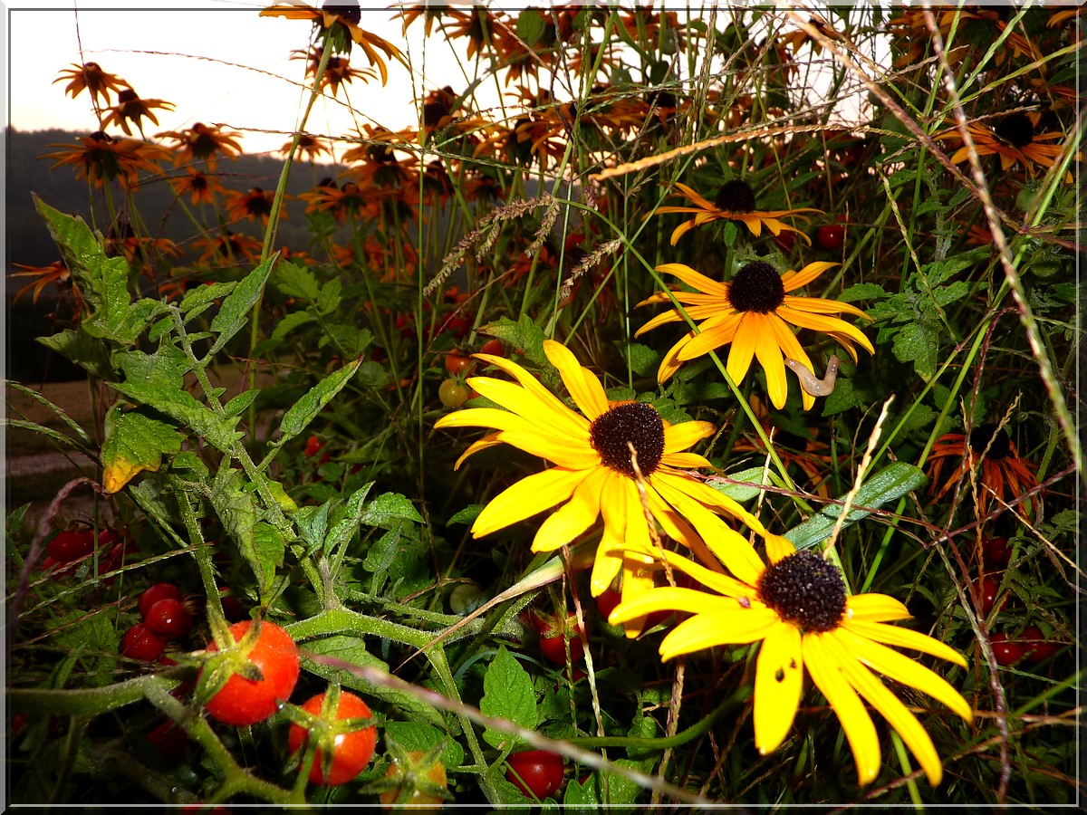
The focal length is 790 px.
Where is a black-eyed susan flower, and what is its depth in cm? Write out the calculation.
Location: (808, 645)
Edge pixels: (664, 556), (971, 719)
Size in pixels = sqrt((971 - 664)^2 + (719 - 556)^2) = 348 px
Real size ≈ 8.0 cm
Depth = focal length * real size / size in pixels = 790 * 8.0 / 348 = 18.2 cm
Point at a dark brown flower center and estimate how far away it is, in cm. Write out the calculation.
Location: (804, 591)
Edge pixels: (766, 570), (842, 614)
Size in pixels = sqrt((842 - 766)^2 + (614 - 570)^2) = 88 px
Real size ≈ 2.1 cm
Depth = focal length * real size / size in pixels = 790 * 2.1 / 88 = 18.9 cm
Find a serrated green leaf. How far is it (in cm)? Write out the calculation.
Location: (864, 499)
Edge pixels: (793, 541), (918, 468)
Size in pixels = sqrt((918 - 793)^2 + (541 - 468)^2) = 145 px
Real size ≈ 4.3 cm
Depth = focal length * real size / size in pixels = 790 * 4.3 / 145 = 23.4 cm
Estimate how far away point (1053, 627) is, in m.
0.303
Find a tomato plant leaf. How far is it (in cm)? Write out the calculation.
Location: (507, 696)
Edge pixels: (504, 646), (507, 744)
Size in pixels = sqrt((507 - 504)^2 + (744 - 646)^2) = 98 px
Real size ≈ 2.8 cm
Depth = focal length * real size / size in pixels = 790 * 2.8 / 98 = 22.6 cm
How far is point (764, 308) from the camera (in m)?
0.322
